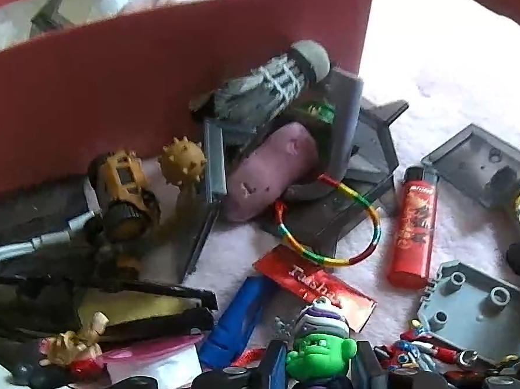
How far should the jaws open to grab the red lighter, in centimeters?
2.0 centimetres.
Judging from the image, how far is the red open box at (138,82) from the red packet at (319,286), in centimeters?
14.2 centimetres.
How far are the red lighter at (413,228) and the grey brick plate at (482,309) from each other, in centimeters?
5.4 centimetres.
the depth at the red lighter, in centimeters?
21.8 centimetres.
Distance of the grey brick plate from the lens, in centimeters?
19.9 centimetres.
